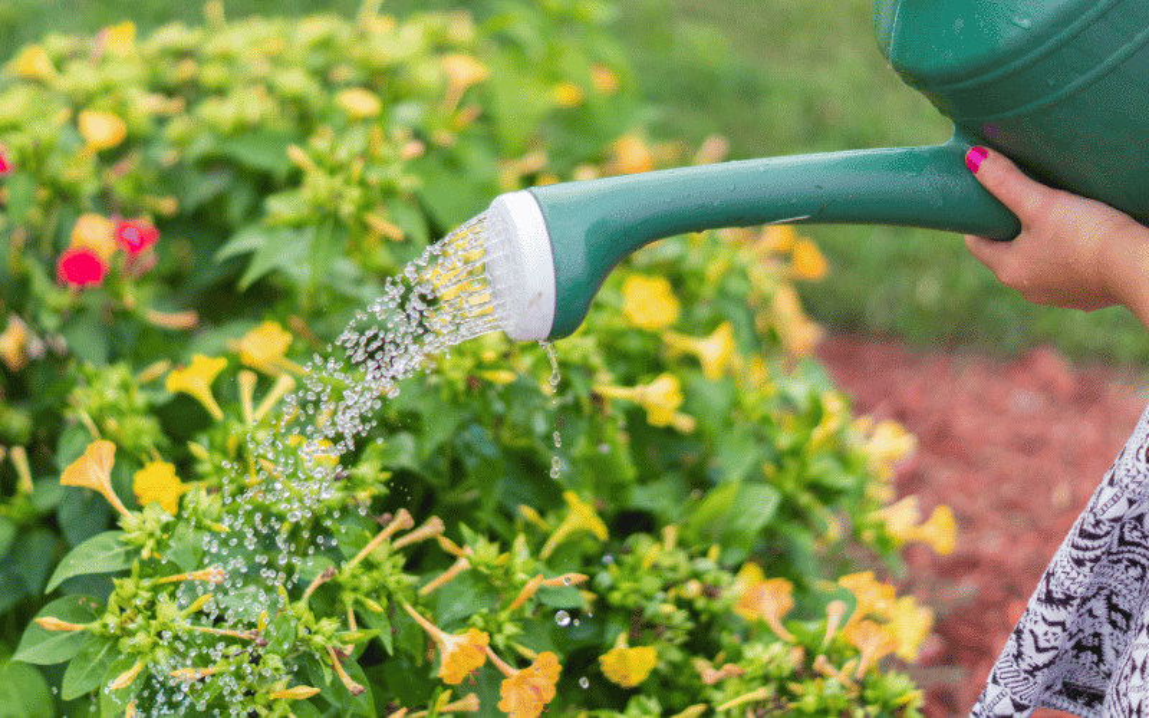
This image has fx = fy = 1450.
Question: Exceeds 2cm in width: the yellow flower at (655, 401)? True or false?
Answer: True

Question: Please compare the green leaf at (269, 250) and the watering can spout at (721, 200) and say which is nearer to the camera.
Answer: The watering can spout

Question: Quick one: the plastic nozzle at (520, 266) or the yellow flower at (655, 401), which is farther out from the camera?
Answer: The yellow flower

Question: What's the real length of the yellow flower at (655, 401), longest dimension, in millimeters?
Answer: 72mm

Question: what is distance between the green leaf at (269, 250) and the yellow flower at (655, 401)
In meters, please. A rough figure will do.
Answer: 0.30m

